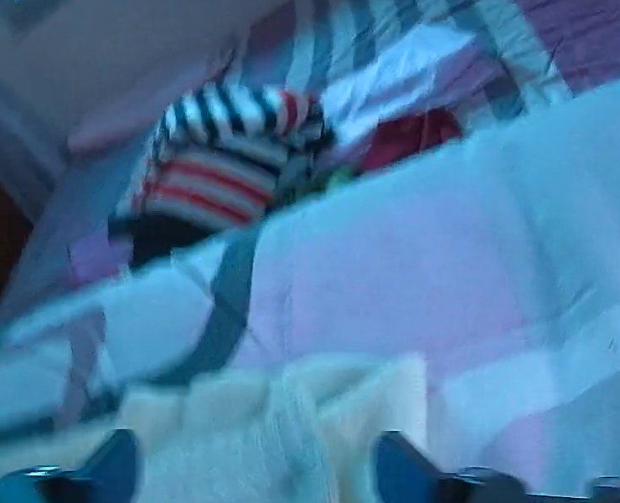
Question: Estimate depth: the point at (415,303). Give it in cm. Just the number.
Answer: 24.6

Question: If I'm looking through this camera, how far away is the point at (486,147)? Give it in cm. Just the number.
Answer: 29.6

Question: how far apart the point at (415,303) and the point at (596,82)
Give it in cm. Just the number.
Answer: 63.3

